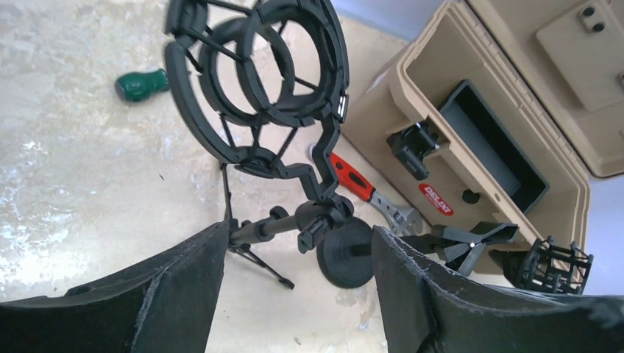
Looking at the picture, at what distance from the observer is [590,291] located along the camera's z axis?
69.4 centimetres

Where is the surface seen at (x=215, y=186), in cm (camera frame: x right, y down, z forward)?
(-13.1, 0.9, 41.0)

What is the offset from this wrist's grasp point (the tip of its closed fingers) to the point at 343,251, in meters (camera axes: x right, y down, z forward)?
(0.047, 0.082, 0.319)

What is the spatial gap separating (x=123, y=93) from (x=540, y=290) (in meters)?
0.529

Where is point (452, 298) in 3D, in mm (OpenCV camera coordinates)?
(29, 26, 67)

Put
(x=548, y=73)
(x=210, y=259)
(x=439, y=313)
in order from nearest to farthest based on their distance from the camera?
(x=439, y=313) → (x=210, y=259) → (x=548, y=73)

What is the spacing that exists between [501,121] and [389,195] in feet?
0.809

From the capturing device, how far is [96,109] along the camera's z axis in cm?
36.0

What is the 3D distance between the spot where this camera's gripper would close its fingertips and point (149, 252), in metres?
0.279

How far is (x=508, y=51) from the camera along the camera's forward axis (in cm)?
52.3

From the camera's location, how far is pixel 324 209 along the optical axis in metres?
0.181

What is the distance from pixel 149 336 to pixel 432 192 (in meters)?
0.491

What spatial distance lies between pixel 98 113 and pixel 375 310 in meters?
0.461

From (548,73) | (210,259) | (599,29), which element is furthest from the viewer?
(548,73)

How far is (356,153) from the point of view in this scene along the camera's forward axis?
0.543 meters

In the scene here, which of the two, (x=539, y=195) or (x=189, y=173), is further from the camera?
(x=539, y=195)

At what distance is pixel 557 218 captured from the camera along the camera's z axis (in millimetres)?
575

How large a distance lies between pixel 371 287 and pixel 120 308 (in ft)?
1.546

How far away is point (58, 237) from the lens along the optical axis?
0.316 metres

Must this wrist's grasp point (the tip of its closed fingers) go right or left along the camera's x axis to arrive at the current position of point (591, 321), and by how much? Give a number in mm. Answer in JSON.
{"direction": "right", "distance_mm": 39}

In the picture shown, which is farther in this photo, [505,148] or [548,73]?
[505,148]

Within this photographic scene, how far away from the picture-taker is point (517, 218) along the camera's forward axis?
1.436 feet

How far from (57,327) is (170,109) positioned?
0.401 m

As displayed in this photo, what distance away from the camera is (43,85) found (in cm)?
34.0

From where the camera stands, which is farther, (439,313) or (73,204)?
(73,204)

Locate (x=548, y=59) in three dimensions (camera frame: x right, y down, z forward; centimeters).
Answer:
(38.4, -19.8, 51.7)

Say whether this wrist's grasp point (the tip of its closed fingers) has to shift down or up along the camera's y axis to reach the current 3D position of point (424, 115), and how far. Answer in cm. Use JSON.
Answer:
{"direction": "up", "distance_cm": 10.2}
